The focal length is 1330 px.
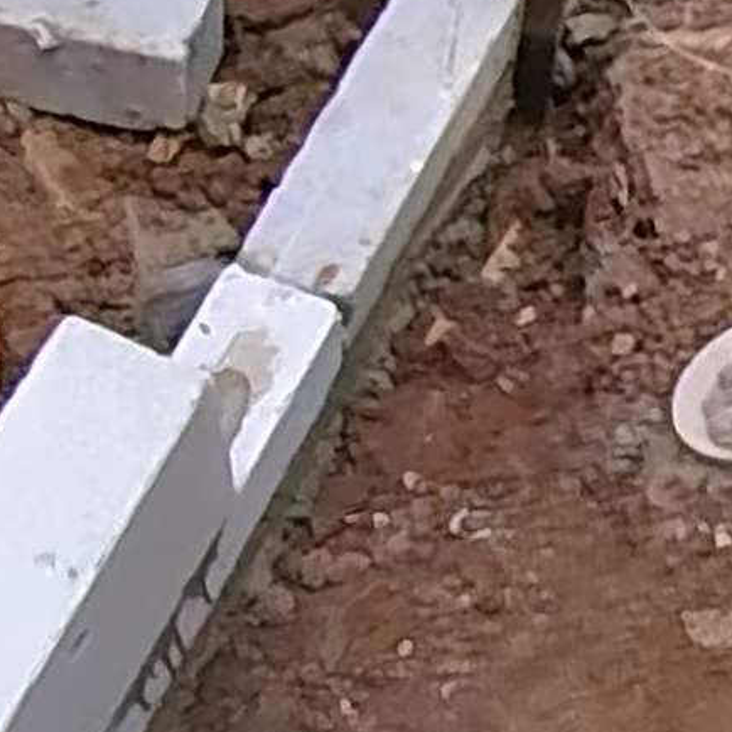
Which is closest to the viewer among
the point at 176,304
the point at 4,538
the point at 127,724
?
the point at 4,538

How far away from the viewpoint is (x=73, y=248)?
1225 mm

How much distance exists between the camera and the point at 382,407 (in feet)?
3.818

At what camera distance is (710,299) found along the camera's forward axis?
102.8cm

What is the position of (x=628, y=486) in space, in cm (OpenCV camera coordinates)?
(19.9, 9.2, 100.7)

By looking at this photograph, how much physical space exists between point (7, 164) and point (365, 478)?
18.22 inches

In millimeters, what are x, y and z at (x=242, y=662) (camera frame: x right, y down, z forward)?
(-100, 240, 1063)

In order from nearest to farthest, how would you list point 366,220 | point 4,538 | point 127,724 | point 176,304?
point 4,538, point 127,724, point 366,220, point 176,304

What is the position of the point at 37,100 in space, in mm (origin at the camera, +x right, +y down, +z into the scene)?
(-309, -249, 1274)

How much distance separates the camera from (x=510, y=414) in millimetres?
1117

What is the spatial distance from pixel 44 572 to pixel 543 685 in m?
0.371

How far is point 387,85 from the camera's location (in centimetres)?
111.1

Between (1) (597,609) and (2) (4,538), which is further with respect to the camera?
(1) (597,609)

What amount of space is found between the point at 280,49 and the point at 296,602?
0.577 meters

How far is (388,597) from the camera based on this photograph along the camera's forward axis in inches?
41.52

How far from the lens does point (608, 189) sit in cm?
111.7

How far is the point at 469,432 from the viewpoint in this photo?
1.126 meters

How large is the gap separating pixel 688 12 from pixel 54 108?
586 mm

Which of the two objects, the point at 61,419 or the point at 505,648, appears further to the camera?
the point at 505,648

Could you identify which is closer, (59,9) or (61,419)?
(61,419)

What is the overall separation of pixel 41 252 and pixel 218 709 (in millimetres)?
451

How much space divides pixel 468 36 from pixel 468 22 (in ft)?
0.040

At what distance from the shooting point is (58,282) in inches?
47.20
